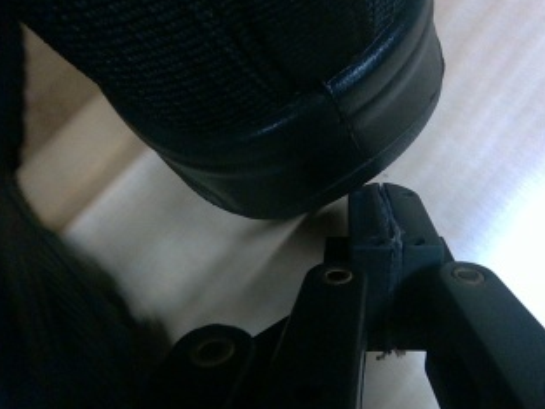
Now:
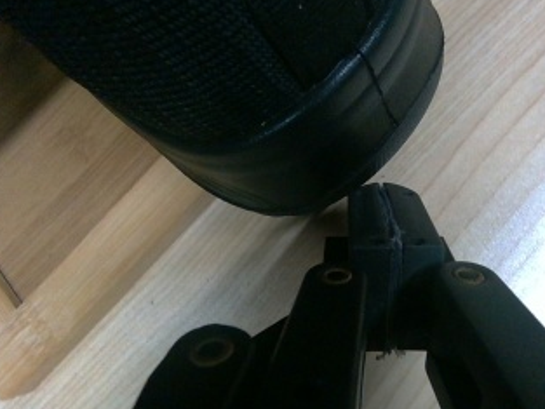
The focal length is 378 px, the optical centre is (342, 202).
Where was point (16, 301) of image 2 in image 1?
out of view
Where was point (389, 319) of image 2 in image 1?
on the gripper
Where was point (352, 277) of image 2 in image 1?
on the gripper
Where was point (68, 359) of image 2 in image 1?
out of view
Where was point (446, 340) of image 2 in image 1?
on the gripper
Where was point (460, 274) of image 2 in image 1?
on the gripper
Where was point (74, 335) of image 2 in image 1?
out of view
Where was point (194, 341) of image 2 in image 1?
on the gripper
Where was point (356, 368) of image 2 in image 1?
on the gripper
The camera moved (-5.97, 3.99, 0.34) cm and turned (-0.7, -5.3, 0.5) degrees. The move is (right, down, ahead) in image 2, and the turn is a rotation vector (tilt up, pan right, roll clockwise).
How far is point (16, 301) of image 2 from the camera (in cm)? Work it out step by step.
Match in image 1: out of view, so can't triangulate
Depth ≈ 12.8 cm
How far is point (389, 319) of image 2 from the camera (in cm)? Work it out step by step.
Match in image 1: it moves with the camera, so can't triangulate
Depth ≈ 8.1 cm
